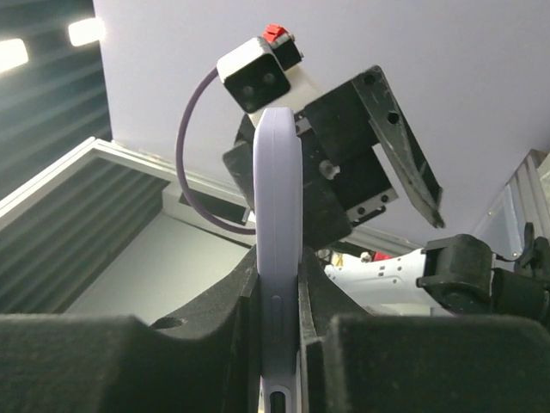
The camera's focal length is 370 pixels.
Say the depth of the case located at (278, 198).
(A) 0.10 m
(B) 0.19 m
Answer: (A) 0.10 m
How much distance separates the camera from the surface at (286, 323)?
(A) 0.18 m
(B) 0.11 m
(C) 0.31 m
(D) 0.07 m
Answer: (B) 0.11 m
Figure out whether the surface at (277, 168) or the surface at (216, 238) is nearer the camera.
(A) the surface at (277, 168)
(B) the surface at (216, 238)
Answer: (A) the surface at (277, 168)
How far away does the surface at (55, 209) sit from the point where this was shot?
(A) 4.92 m
(B) 2.63 m
Answer: (B) 2.63 m
what is distance of the surface at (51, 271) to the camera
(A) 2.78 m
(B) 1.95 m
(C) 1.36 m
Answer: (A) 2.78 m
What's the spatial distance between the case located at (278, 198) and the surface at (216, 238)?
(A) 6.97 m
(B) 2.06 m
(C) 12.82 m
(D) 3.79 m
Answer: (D) 3.79 m
For this image, determine the depth of the surface at (93, 252).
(A) 3.15 m
(B) 12.60 m
(C) 6.30 m
(D) 25.19 m
Answer: (A) 3.15 m
The surface at (88, 96) is how far from the camera?
(A) 8.18 m
(B) 5.58 m
(C) 3.80 m
(D) 2.59 m
Answer: (D) 2.59 m
